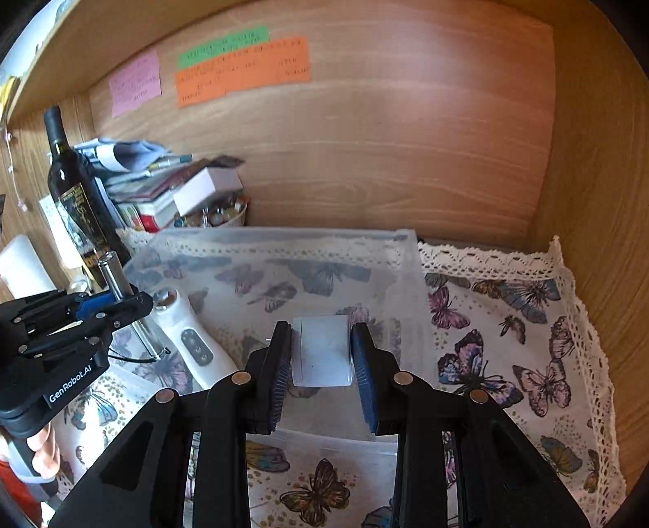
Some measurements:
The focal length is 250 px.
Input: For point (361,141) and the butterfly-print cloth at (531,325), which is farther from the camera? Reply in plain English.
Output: Of point (361,141) and the butterfly-print cloth at (531,325), the more distant from the viewpoint is point (361,141).
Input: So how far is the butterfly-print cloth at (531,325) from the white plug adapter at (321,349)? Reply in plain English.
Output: The actual distance between the butterfly-print cloth at (531,325) and the white plug adapter at (321,349) is close to 8.9 in.
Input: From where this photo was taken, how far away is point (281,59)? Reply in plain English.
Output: Seen from the camera, point (281,59) lies at a depth of 8.9 in.
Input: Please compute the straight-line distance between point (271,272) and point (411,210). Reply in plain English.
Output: Measured in 3D, the distance from point (271,272) to point (411,210) is 7.7 in.
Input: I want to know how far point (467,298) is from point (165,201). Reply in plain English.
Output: A string stretched from point (467,298) to point (165,201) would measure 15.0 in.
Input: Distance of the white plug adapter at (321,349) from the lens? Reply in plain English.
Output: The white plug adapter at (321,349) sits 4.1 in from the camera.
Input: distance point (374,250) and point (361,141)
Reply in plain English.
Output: From point (374,250) to point (361,141) it is 5.2 in.
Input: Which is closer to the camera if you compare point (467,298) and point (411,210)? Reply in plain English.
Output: Of point (467,298) and point (411,210), the shallower in depth is point (467,298).
